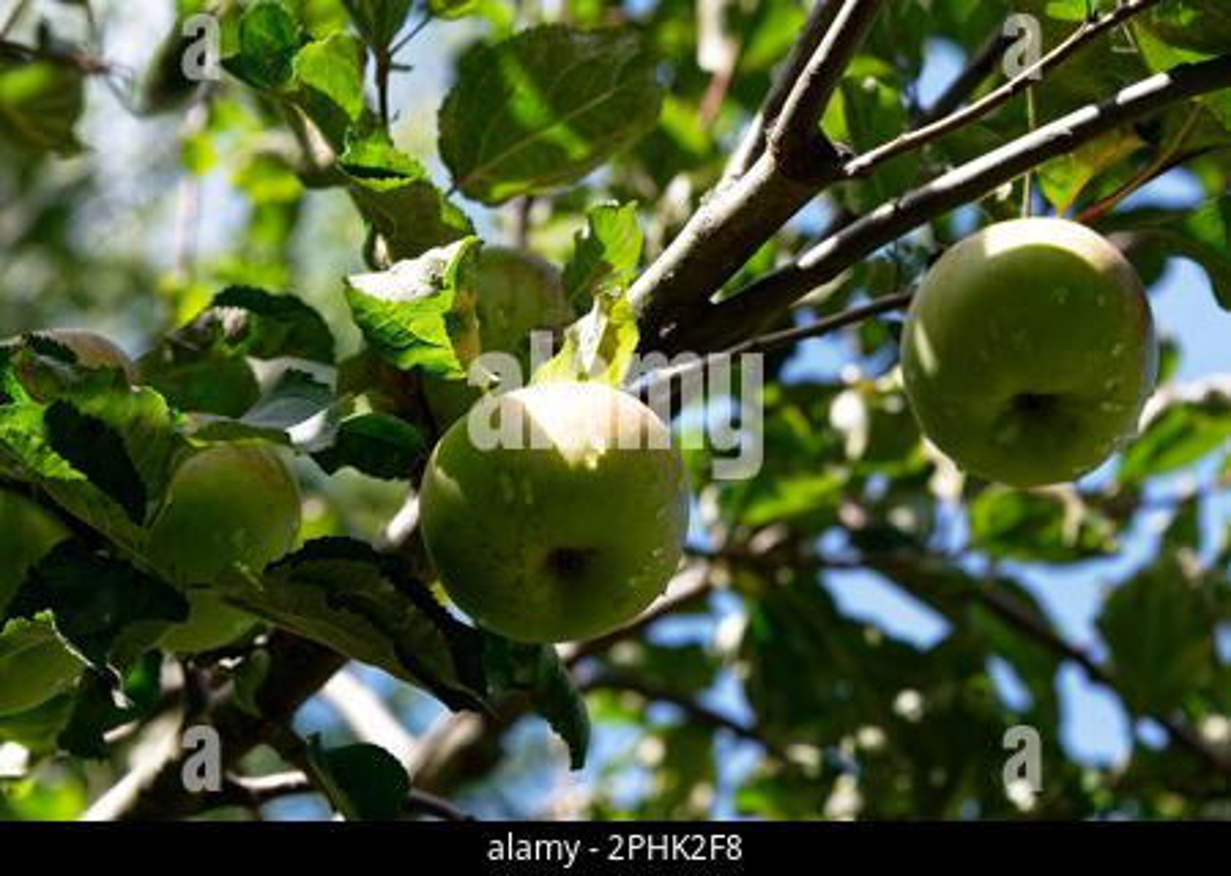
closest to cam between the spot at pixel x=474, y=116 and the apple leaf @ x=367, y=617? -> The apple leaf @ x=367, y=617
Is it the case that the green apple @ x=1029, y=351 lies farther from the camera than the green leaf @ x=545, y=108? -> Nope
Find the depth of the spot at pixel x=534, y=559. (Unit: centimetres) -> ~68.4 cm
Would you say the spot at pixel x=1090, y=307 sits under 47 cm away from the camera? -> Nope
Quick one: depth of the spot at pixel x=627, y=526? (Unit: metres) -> ~0.678 m
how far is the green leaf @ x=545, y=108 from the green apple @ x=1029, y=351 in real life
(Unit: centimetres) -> ~20.1 cm
